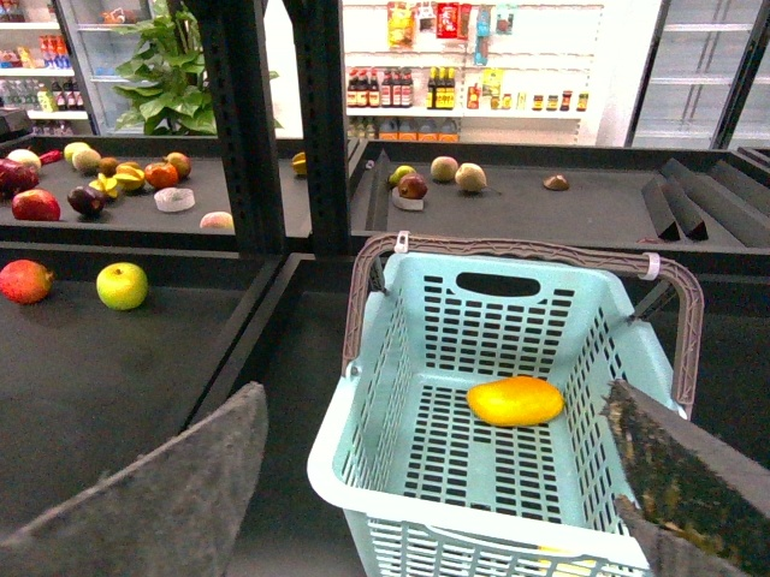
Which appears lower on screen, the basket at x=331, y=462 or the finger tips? the basket at x=331, y=462
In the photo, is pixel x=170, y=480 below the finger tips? yes
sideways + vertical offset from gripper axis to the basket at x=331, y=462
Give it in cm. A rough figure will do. left 5cm; down 22cm
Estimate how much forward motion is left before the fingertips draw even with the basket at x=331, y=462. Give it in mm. 170mm
